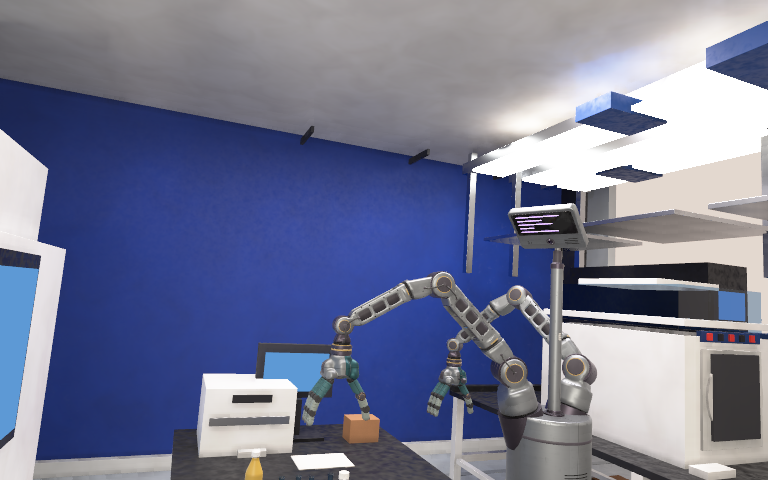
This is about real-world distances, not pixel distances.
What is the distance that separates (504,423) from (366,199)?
350.2cm

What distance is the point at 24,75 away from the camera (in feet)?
13.198

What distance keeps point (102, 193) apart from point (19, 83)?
1119 millimetres

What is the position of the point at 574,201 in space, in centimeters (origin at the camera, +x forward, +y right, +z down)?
(539.1, 210.7, -42.6)

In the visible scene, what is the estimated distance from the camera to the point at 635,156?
157.64 inches

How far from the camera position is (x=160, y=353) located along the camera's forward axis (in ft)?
14.429

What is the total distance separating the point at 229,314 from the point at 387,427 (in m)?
2.038

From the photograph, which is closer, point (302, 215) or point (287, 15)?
point (287, 15)

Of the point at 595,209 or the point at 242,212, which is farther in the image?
the point at 595,209

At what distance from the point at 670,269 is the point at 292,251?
3343 millimetres

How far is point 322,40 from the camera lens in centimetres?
313.3

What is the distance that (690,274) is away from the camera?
359.1cm

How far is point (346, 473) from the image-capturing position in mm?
1603

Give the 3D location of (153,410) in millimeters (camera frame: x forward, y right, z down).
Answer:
(4340, -2052, 1518)

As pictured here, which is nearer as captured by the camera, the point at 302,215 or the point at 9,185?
the point at 9,185

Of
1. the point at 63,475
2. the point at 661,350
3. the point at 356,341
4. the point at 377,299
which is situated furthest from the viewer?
the point at 356,341

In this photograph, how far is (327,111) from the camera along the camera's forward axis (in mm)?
4352

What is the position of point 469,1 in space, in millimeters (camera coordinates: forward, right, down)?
(2621, 460, -1283)

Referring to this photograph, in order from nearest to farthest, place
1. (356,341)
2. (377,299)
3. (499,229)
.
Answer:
1. (377,299)
2. (356,341)
3. (499,229)

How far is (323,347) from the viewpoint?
2.949m

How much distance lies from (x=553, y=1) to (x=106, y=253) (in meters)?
4.008

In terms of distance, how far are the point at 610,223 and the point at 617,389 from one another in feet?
3.594

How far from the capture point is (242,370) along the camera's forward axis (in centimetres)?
465.1
